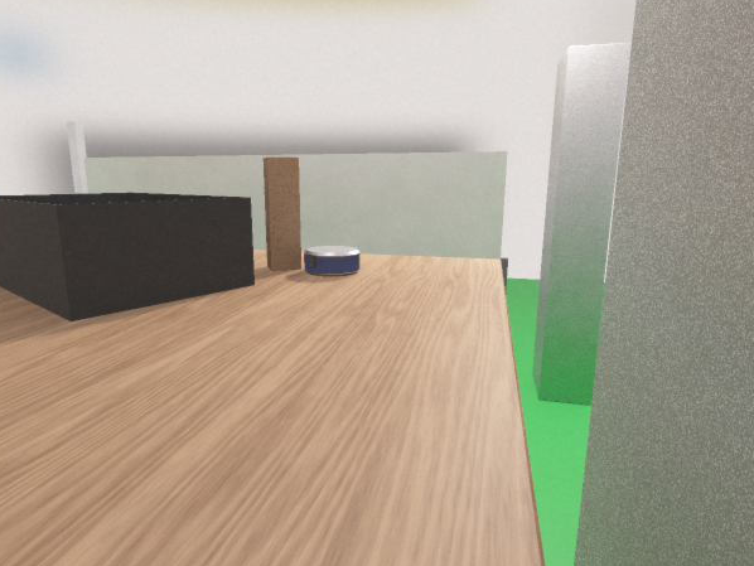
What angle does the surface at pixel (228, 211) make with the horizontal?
90 degrees
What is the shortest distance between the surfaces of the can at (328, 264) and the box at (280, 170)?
0.4 in
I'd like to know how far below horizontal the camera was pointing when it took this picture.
12 degrees
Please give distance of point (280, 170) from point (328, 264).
6.3 in
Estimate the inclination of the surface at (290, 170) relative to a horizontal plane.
90 degrees
